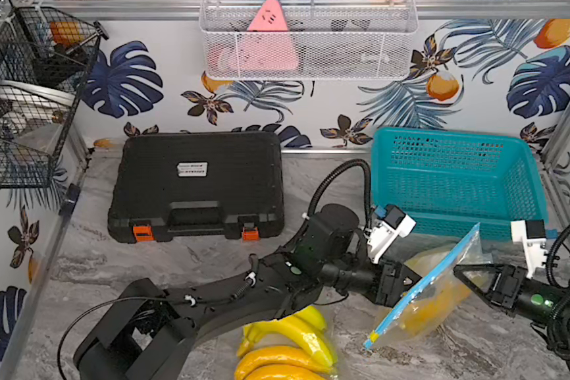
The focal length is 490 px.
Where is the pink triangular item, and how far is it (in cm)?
(268, 39), 93.9 cm
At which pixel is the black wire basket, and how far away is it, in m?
(2, 120), 0.855 m
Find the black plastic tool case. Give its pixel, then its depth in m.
(200, 184), 1.091 m
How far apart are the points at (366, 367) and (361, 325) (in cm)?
8.3
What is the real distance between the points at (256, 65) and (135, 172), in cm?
38.4
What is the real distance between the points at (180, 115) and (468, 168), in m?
0.713
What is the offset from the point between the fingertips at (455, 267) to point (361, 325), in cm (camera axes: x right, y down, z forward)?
-12.3, 13.5, 17.8
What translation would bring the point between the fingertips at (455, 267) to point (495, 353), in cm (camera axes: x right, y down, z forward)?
12.3, 17.8, 14.3
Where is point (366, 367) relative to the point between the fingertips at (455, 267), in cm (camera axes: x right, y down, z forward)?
-12.1, 19.9, 12.5
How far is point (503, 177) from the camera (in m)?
1.157
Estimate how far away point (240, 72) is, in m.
0.930
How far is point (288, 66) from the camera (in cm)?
91.7
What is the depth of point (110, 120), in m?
1.211
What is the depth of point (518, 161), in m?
1.121
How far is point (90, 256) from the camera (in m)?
1.051
